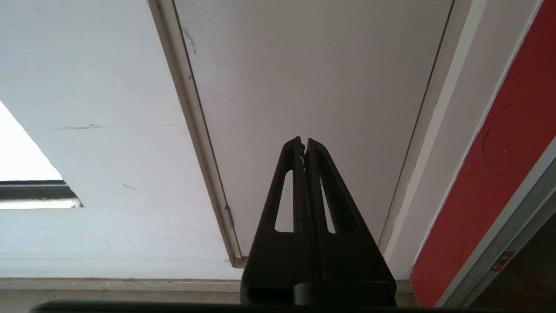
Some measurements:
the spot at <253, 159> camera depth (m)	0.75
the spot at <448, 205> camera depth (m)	0.74
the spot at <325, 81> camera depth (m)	0.60
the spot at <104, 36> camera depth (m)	0.53
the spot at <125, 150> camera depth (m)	0.70
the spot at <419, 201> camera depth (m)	0.78
